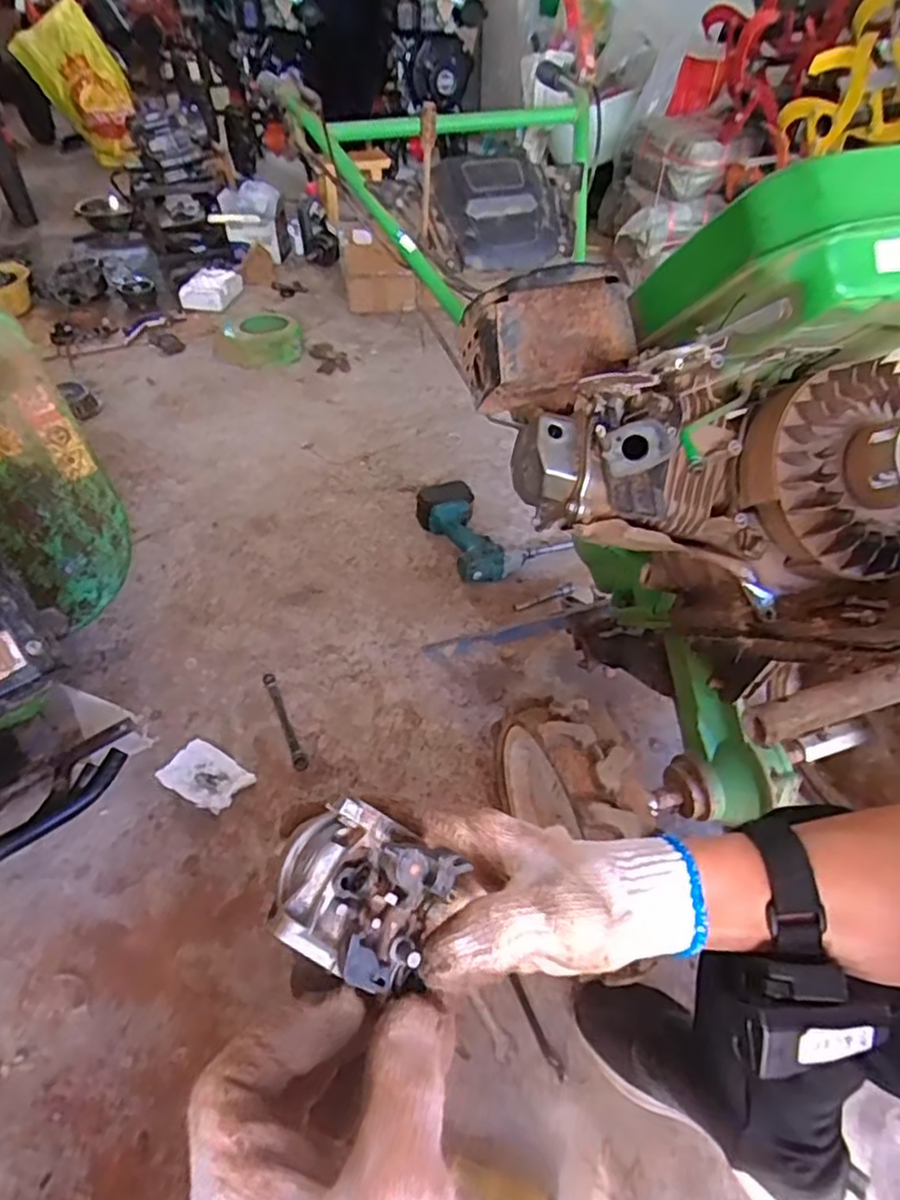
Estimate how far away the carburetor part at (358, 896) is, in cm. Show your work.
Opposite edges: (301, 825), (454, 912)
Actual span ≈ 6.8 cm
Apparent span = √((454 − 301)² + (912 − 825)²) = 176 px
Focal length ≈ 670 px
Depth = focal length × actual span / apparent span = 670 × 6.8 / 176 = 25.9 cm
